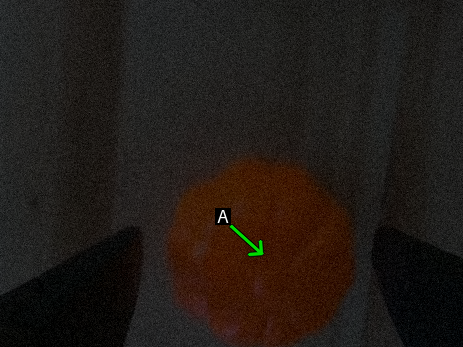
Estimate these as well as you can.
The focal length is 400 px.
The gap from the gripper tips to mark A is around 10 millimetres.
